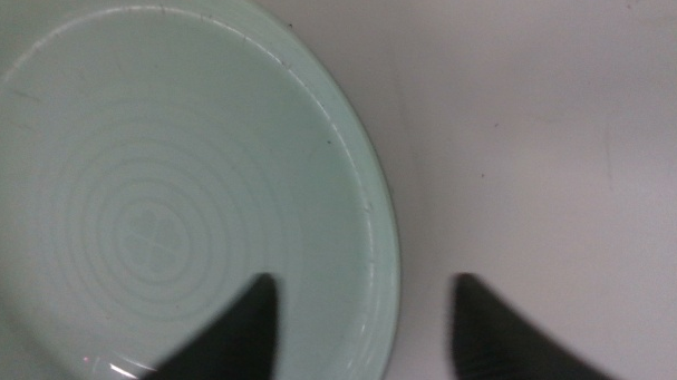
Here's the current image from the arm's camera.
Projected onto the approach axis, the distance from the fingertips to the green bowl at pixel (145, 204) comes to 7.1 centimetres.
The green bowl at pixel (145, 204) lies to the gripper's left.
